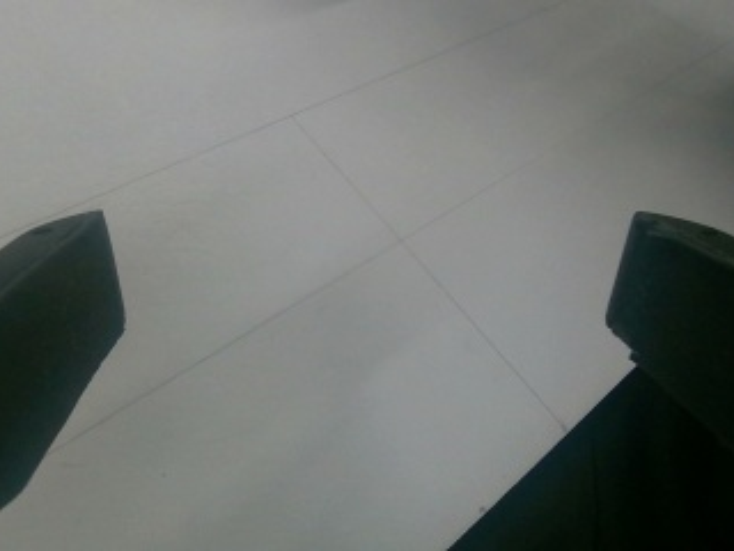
The spot at pixel (297,118) appears at a camera distance of two hundred sixty-four millimetres.
Going straight from the spot at pixel (1,520) to the spot at pixel (686,423) covers two hundred sixty-six millimetres.
The spot at pixel (368,180) and the spot at pixel (297,118) sit about fifty-three millimetres from each other.
The nearer to the camera, of the spot at pixel (368,180) and the spot at pixel (680,166), is the spot at pixel (368,180).
Measured point to point, the spot at pixel (680,166) and the spot at pixel (347,49) are two hundred nine millimetres apart.
From where the picture was taken, the spot at pixel (336,42) is about two hundred ninety-nine millimetres away.
The spot at pixel (1,520) appears at a camera distance of one hundred fifty-three millimetres.
